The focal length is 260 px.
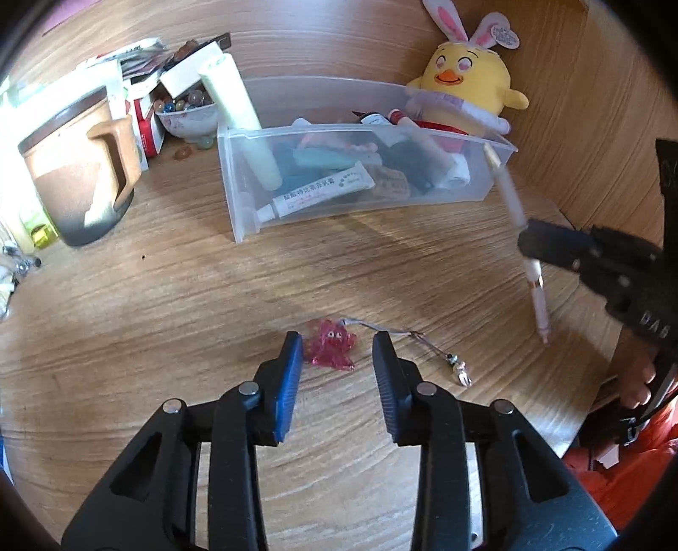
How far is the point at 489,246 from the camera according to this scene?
203 mm

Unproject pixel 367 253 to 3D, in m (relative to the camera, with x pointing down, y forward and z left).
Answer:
(-0.014, 0.176, -0.019)

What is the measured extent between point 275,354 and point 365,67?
16.72 inches

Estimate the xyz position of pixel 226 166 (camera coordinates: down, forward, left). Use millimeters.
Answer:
(-57, 119, 59)

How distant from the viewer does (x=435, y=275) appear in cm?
17.2

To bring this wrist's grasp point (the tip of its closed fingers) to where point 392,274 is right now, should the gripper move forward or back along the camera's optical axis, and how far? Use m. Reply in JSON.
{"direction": "forward", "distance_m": 0.037}

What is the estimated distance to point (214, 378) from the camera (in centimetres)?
11.2

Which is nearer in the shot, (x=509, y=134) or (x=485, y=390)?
(x=485, y=390)

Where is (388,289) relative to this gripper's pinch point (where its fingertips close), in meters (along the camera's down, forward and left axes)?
(-0.026, 0.029, -0.031)

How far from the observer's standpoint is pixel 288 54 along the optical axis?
261 mm

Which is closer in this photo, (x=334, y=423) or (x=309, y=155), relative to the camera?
(x=334, y=423)

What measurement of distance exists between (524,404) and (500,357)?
38 millimetres

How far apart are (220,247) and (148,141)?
172mm

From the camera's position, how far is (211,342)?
0.123 m

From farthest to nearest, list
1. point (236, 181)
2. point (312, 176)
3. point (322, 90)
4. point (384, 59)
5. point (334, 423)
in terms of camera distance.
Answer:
point (384, 59), point (322, 90), point (312, 176), point (236, 181), point (334, 423)

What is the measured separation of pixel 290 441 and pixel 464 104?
39.1 cm

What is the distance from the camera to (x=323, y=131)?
0.125 metres

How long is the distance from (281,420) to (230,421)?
0.015 m

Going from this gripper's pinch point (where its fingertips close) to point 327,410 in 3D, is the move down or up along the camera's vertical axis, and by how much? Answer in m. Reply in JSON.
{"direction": "down", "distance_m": 0.029}

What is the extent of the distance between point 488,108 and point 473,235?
0.232 m

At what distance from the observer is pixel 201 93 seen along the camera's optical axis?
199mm

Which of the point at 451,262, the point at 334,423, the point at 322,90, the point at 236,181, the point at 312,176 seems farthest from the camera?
the point at 322,90

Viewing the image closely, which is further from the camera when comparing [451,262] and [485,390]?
[451,262]

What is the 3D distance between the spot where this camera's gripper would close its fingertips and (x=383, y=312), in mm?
34

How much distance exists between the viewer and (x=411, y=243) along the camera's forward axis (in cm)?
18.8

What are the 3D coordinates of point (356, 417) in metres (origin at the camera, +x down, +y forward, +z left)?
(0.068, 0.111, -0.008)

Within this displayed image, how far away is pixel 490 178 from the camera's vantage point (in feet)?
0.716
